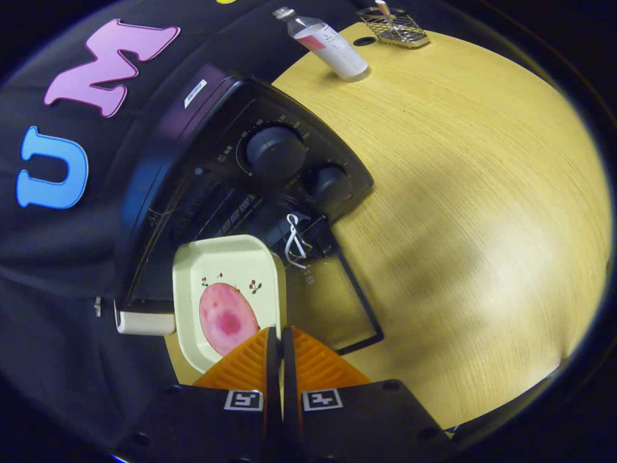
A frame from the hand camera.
Point (444, 140) farther than point (251, 371) by? Use inches. 4.0
Point (323, 269) farther than the pale wood-grain table @ (474, 208) by? Use inches. 3.3
Point (355, 135) farther than the cream square plate @ (234, 272) by? Use inches. 2.7
Estimate how far from the lens point (316, 173) is. Use inches. 6.6
I need the actual distance from point (444, 140) to the cream square plate @ (234, 272), not the on-screen one. Use inches. 10.1
Say the depth of point (118, 117). Use inches. 13.3
Camera distance of point (291, 283)? Use inches. 10.9
